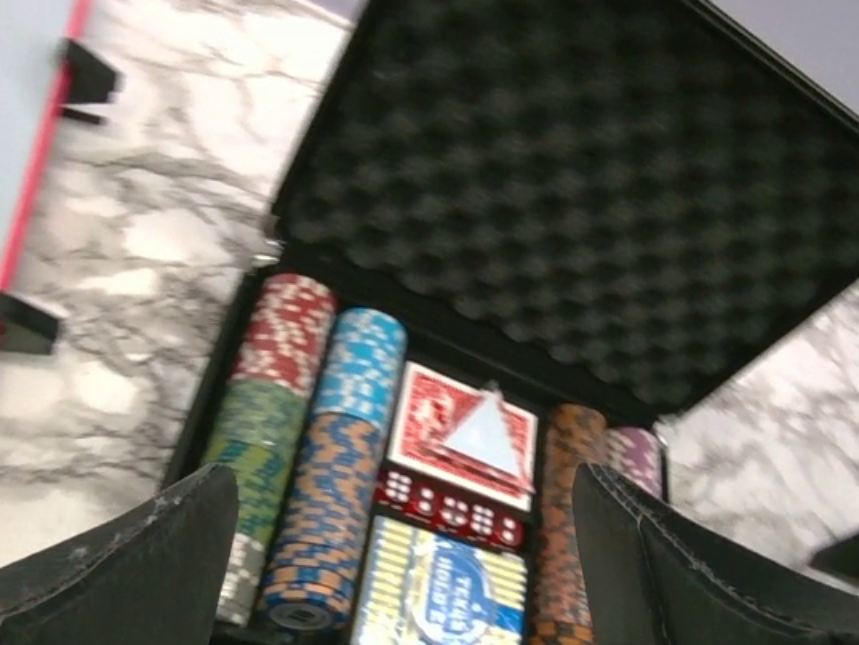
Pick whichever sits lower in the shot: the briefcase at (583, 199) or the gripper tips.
In the shot, the gripper tips appear lower than the briefcase at (583, 199).
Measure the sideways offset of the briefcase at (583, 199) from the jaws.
The sideways correction needed to align the end effector with the briefcase at (583, 199) is 0.083 m right.
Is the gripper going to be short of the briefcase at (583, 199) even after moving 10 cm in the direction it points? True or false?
True.
